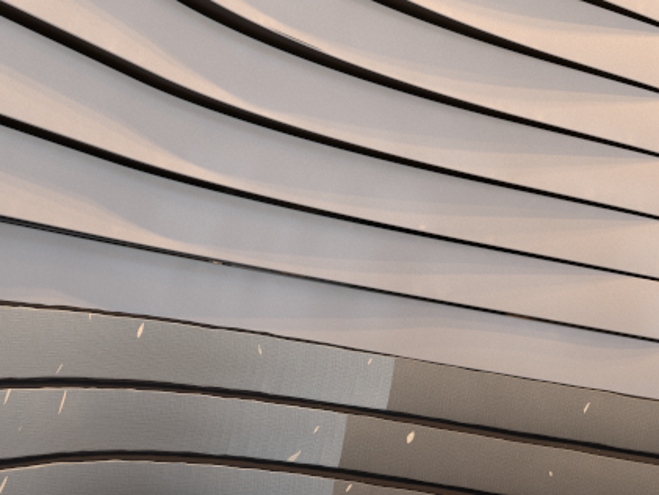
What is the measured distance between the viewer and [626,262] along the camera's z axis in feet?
13.2

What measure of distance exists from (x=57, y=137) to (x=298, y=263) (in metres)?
0.99

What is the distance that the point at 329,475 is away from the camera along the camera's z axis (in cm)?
384

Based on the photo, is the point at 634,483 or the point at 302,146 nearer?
the point at 302,146

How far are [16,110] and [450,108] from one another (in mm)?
1472

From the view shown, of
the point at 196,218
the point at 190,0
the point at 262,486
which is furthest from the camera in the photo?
the point at 262,486

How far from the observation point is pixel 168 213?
3.45 metres

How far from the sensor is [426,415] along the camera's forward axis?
397 cm

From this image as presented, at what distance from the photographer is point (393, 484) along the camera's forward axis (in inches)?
152

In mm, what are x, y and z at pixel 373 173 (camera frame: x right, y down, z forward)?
(122, -202, 3792)

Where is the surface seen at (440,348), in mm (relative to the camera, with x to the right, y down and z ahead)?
(322, 293, 3976)

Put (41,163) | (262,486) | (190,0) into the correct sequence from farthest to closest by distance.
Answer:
(262,486), (190,0), (41,163)

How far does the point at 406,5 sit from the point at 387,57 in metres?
0.14

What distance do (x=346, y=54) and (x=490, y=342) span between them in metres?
1.01

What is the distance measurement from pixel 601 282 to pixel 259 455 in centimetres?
112

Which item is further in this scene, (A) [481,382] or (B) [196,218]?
(A) [481,382]

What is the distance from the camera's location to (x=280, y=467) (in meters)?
3.81

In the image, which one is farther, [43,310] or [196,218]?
[196,218]

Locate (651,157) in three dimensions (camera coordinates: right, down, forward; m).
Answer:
(0.95, -0.27, 4.03)

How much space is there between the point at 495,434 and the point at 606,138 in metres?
0.91

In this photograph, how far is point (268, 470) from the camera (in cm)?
378

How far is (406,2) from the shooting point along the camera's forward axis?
11.6 feet

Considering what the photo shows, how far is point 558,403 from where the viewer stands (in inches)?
158
